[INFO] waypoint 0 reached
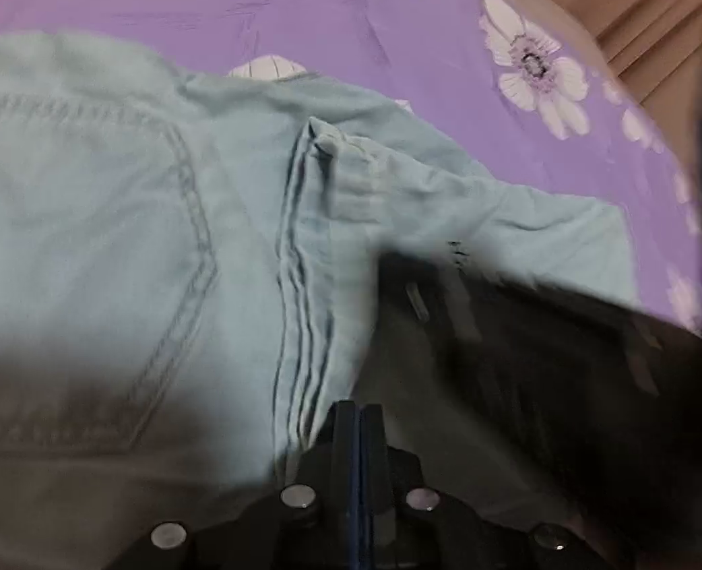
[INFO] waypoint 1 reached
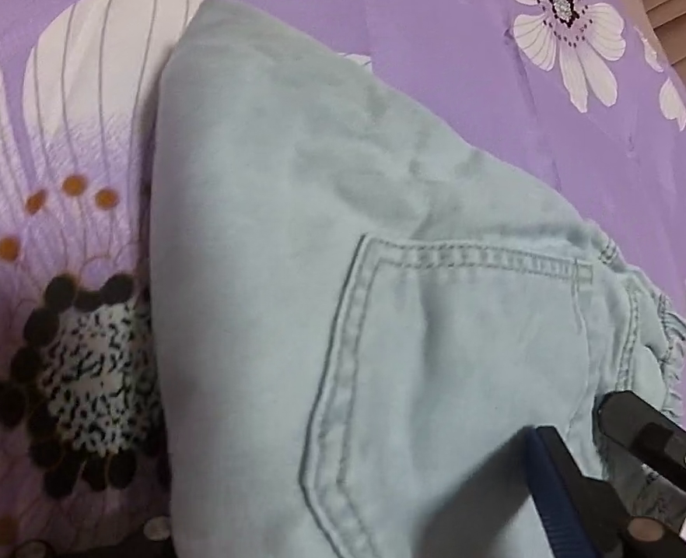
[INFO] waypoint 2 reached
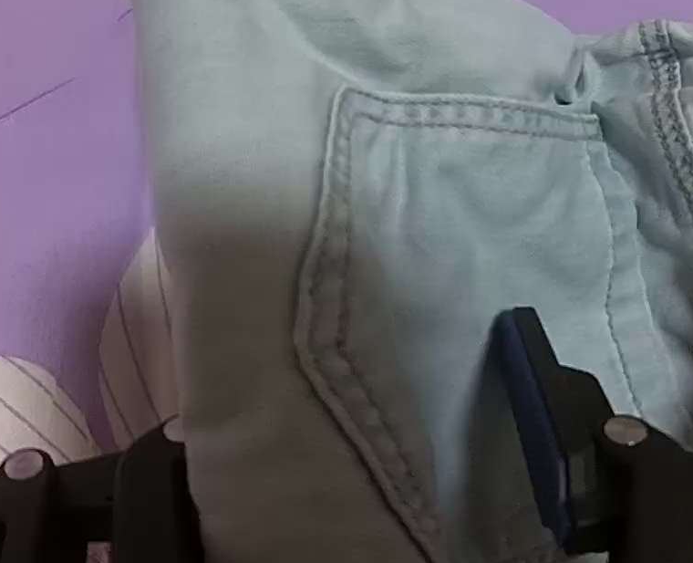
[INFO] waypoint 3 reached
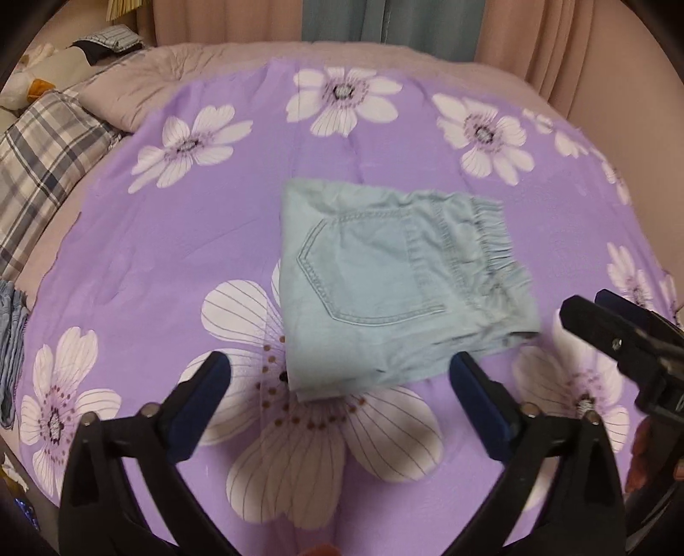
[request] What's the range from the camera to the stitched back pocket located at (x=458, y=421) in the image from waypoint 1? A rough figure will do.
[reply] 109 mm.
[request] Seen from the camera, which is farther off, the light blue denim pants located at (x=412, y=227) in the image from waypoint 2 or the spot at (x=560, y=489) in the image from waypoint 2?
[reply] The light blue denim pants located at (x=412, y=227) in the image from waypoint 2.
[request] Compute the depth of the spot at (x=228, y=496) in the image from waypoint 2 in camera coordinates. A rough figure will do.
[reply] 70 mm.
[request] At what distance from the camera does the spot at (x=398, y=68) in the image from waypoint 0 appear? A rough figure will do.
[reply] 274 mm.
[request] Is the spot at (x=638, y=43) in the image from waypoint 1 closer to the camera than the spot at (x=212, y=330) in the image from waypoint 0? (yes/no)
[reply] No.
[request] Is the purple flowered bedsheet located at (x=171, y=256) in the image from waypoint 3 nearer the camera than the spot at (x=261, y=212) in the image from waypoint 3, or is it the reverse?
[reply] The purple flowered bedsheet located at (x=171, y=256) in the image from waypoint 3.
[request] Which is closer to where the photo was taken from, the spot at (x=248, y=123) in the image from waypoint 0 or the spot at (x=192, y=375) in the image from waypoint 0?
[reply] The spot at (x=192, y=375) in the image from waypoint 0.
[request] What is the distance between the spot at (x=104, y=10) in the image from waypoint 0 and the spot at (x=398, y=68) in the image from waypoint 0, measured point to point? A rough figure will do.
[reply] 204 mm.
